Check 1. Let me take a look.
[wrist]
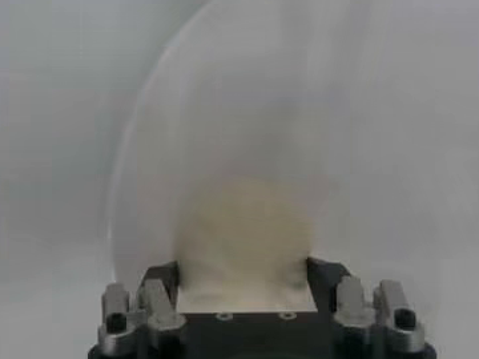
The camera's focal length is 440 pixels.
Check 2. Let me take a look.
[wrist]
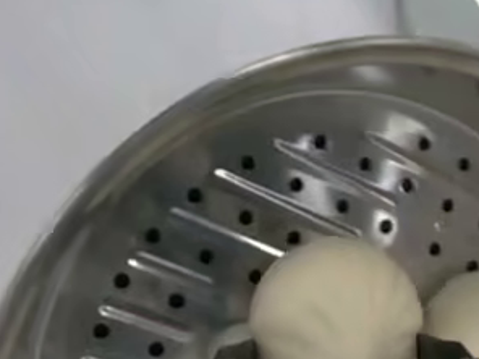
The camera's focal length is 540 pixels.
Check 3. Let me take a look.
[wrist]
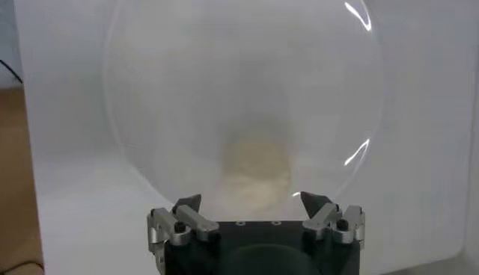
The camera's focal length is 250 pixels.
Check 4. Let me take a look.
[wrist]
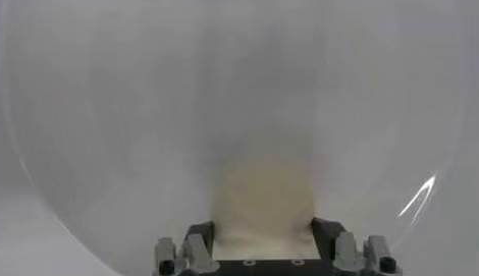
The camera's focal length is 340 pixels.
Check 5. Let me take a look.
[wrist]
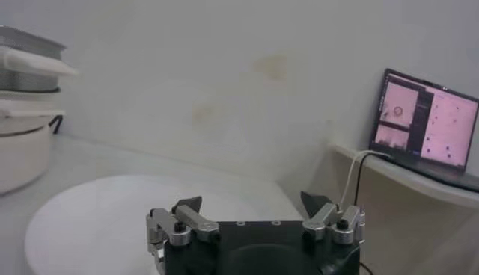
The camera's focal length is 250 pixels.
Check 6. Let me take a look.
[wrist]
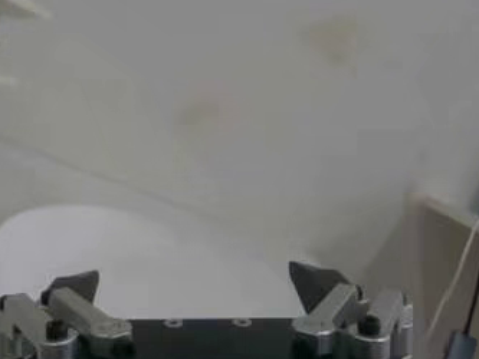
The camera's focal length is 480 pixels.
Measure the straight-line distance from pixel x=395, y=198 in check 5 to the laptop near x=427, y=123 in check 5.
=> 10.2 in
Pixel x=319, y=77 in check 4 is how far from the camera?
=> 9.8 in
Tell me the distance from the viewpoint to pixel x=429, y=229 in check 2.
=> 10.2 in
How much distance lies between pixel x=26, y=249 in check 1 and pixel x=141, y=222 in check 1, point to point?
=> 2.7 in
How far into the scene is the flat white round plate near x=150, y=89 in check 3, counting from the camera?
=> 9.8 in
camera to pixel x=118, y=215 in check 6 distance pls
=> 18.8 in
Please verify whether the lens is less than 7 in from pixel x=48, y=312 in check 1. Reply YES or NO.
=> NO
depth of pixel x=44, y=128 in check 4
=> 8.0 in
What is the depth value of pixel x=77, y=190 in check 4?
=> 8.6 in
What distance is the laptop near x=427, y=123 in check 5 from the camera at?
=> 30.4 in
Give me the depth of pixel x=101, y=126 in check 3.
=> 9.8 in
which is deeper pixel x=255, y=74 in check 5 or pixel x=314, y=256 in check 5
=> Pixel x=255, y=74 in check 5
